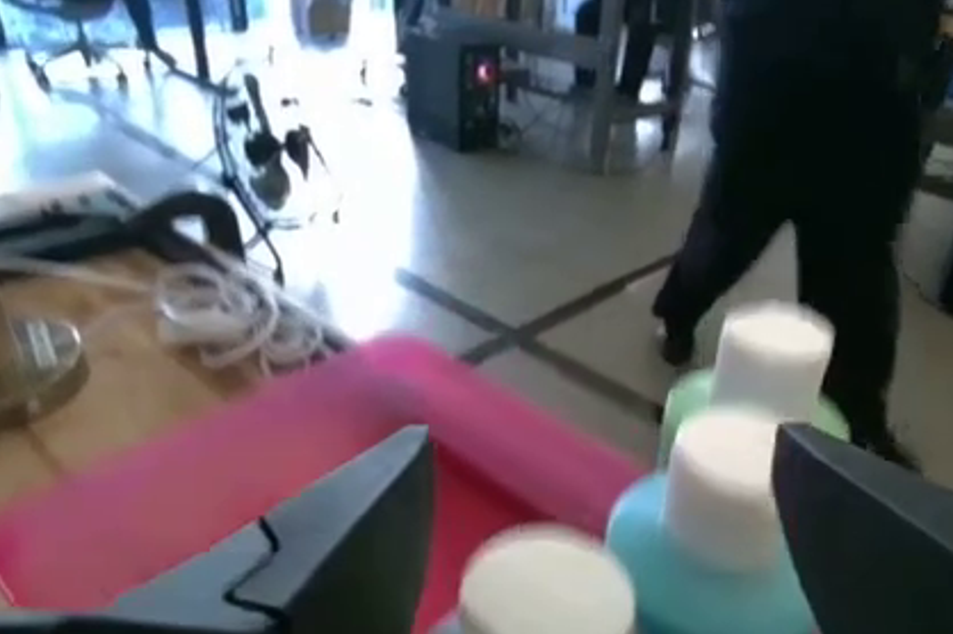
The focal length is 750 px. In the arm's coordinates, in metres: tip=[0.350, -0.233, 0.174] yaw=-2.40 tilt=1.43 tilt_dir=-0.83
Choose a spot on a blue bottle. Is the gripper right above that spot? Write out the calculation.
Blue bottle: pixel (721, 548)
Spot straight below the gripper: (614, 570)
Error right in the picture ≈ 0.023 m
Error up in the picture ≈ 0.021 m
Picture right, in the arm's axes = (cos(yaw), sin(yaw)) = (cos(-2.40), sin(-2.40)) = (-0.737, -0.675)
Picture up, in the arm's axes = (-sin(yaw), cos(yaw)) = (0.675, -0.737)
Move = error right × picture right + error up × picture up = 0.023 × (-0.737, -0.675) + 0.021 × (0.675, -0.737) = (-0.003, -0.031) m
Target = tip + move = (0.350, -0.233) + (-0.003, -0.031) = (0.347, -0.264) m
Length of the move = √((-0.003)² + (-0.031)²) = 0.031 m
Lined up (within 0.02 m)? 0.031 ≥ 0.02, so no
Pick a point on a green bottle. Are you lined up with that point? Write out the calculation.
Green bottle: pixel (767, 377)
Spot straight below the gripper: (614, 570)
Error right in the picture ≈ 0.042 m
Error up in the picture ≈ 0.066 m
Picture right, in the arm's axes = (cos(yaw), sin(yaw)) = (cos(-2.40), sin(-2.40)) = (-0.737, -0.675)
Picture up, in the arm's axes = (-sin(yaw), cos(yaw)) = (0.675, -0.737)
Move = error right × picture right + error up × picture up = 0.042 × (-0.737, -0.675) + 0.066 × (0.675, -0.737) = (0.014, -0.077) m
Target = tip + move = (0.350, -0.233) + (0.014, -0.077) = (0.364, -0.310) m
Length of the move = √(0.014² + (-0.077)²) = 0.078 m
Lined up (within 0.02 m)? 0.078 ≥ 0.02, so no
